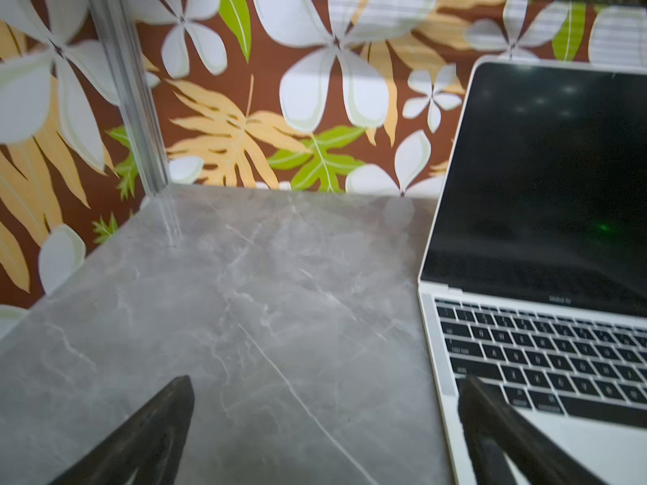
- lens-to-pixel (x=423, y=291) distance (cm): 30.1
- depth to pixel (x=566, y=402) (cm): 21.4
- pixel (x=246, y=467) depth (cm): 17.6
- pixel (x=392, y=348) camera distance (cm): 25.0
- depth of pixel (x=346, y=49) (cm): 42.0
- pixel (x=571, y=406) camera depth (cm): 21.2
